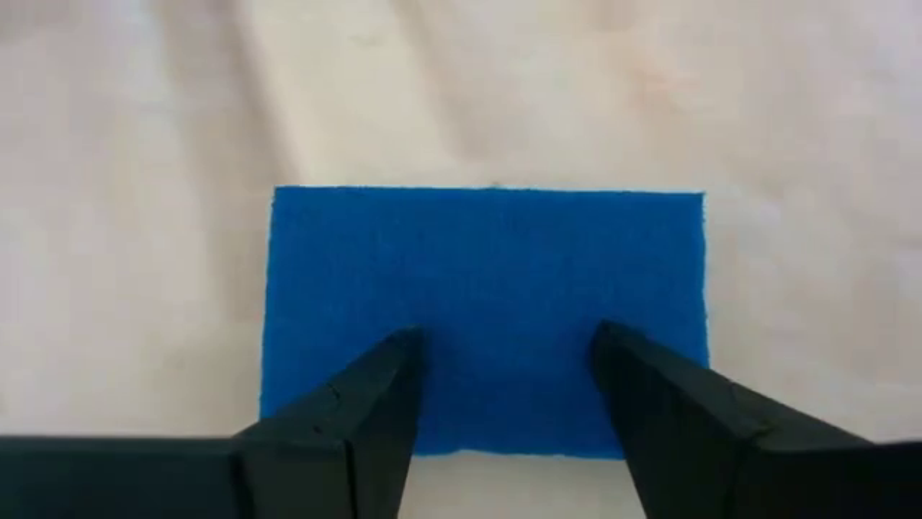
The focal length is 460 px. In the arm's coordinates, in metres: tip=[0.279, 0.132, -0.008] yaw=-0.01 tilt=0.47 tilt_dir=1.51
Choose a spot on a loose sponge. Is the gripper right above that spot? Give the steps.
Loose sponge: pixel (490, 274)
Where the gripper would land: (507, 340)
Gap right in the picture ≈ -0.004 m
Gap up in the picture ≈ 0.015 m
Picture right, in the arm's axes = (cos(yaw), sin(yaw)) = (cos(-0.01), sin(-0.01)) = (1.000, -0.010)
Picture up, in the arm's axes = (-sin(yaw), cos(yaw)) = (0.010, 1.000)
Move = gap right × picture right + gap up × picture up = -0.004 × (1.000, -0.010) + 0.015 × (0.010, 1.000) = (-0.004, 0.015) m
New position = tip + move = (0.279, 0.132) + (-0.004, 0.015) = (0.275, 0.147) m
Distance to move = √((-0.004)² + 0.015²) = 0.016 m
Lined up (within 0.02 m)? 0.016 < 0.02, so yes
